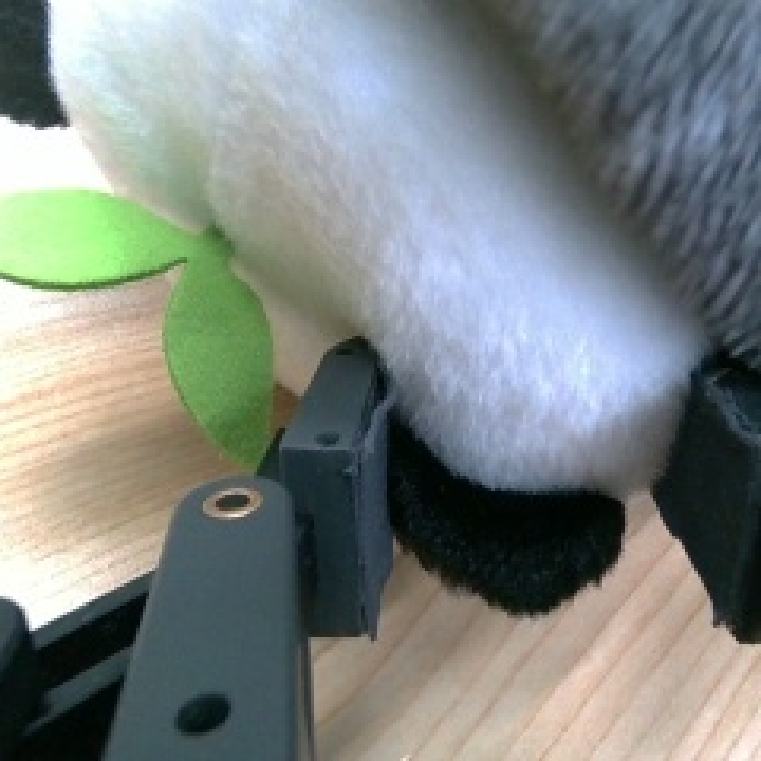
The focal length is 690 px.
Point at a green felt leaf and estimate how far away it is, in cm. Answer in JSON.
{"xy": [217, 328], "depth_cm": 10.5}
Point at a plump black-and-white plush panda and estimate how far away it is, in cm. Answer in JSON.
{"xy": [572, 195], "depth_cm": 8.9}
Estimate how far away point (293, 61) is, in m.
0.088
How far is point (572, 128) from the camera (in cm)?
8.3
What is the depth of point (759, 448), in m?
0.071
